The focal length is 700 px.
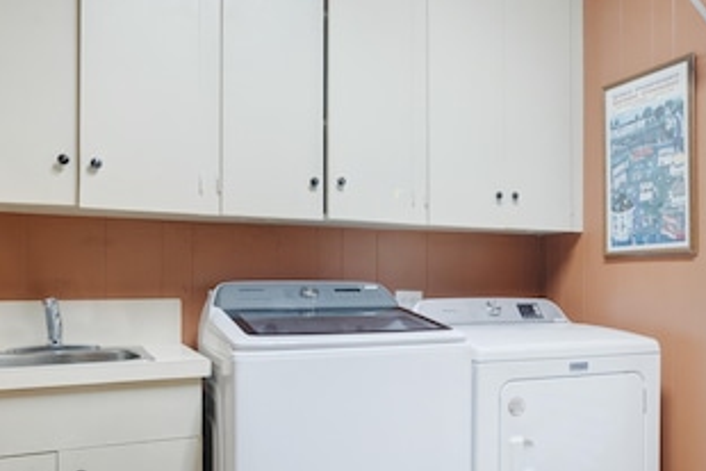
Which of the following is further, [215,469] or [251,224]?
[251,224]

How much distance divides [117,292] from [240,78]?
2.69 ft

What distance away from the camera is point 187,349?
7.86 feet

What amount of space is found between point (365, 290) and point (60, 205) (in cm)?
100

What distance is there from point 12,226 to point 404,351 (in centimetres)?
131

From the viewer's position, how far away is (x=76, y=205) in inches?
86.2

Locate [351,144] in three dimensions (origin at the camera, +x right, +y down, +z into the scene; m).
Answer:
(0.01, -0.30, 2.45)

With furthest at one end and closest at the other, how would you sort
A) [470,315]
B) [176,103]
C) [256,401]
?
[470,315] → [176,103] → [256,401]

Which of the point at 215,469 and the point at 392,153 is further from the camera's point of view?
the point at 392,153

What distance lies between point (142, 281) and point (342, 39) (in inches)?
41.6

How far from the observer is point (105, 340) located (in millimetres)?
2451

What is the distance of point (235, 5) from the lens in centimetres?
234

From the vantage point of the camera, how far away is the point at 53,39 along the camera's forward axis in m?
2.18

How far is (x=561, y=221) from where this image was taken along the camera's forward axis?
2809 millimetres

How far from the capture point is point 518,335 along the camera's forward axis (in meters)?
2.36

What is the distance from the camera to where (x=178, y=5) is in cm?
229

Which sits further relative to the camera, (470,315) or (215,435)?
(470,315)

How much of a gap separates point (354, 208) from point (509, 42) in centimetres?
94

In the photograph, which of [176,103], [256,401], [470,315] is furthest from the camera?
[470,315]

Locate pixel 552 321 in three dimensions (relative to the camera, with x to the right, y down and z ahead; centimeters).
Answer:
(83, 36, 281)

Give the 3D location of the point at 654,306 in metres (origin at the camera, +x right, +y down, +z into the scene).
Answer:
(1.11, 0.26, 2.42)

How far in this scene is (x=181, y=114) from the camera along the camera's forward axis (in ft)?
7.47

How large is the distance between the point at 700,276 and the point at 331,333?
1.26 m
